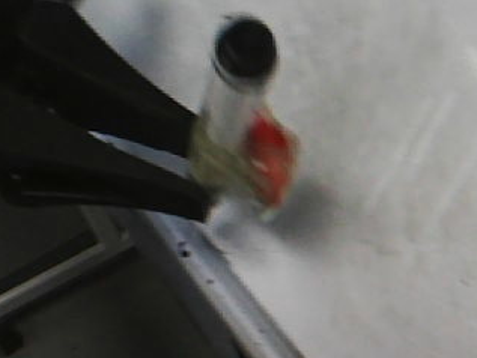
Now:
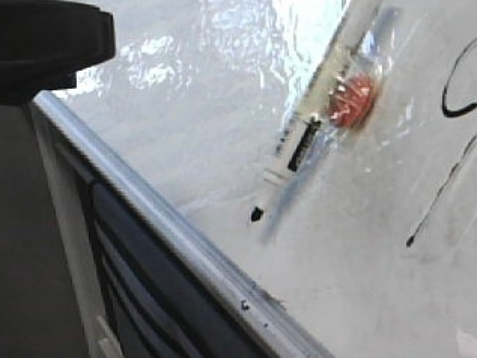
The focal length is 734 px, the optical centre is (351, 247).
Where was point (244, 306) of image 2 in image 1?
[183, 250]
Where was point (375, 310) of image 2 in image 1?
[329, 298]
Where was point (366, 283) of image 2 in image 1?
[317, 261]
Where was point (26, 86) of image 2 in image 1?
moved
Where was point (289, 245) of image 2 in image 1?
hidden
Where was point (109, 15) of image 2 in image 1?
moved
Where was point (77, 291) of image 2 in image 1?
hidden
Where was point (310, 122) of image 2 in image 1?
hidden
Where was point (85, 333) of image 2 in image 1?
hidden
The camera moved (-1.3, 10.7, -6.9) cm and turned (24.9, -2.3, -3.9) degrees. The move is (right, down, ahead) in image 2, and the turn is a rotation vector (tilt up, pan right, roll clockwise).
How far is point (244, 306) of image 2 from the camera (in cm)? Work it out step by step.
Match in image 1: (183, 250)
Lens distortion: small
Corrected for the turn = (183, 250) rotated by (-24.9, 2.3, 3.9) degrees = (188, 577)
Parallax in y = 577 - 306 = 271 px
Pixels from centre = 577 - 247 = 330 px
Depth = (focal length * move down - pixels from centre * move ahead) / parallax = (734 * 10.7 - 330 * (-6.9)) / 271 = (7853.8 - (-2277)) / 271 = 10130.8 / 271 = 37.4 cm
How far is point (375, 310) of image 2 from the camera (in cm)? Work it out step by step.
Match in image 1: (329, 298)
Lens distortion: small
Corrected for the turn = (329, 298) rotated by (-24.9, 2.3, 3.9) degrees = (342, 651)
Parallax in y = 651 - 310 = 341 px
Pixels from centre = 651 - 247 = 404 px
Depth = (focal length * move down - pixels from centre * move ahead) / parallax = (734 * 10.7 - 404 * (-6.9)) / 341 = (7853.8 - (-2787.6)) / 341 = 10641.4 / 341 = 31.2 cm
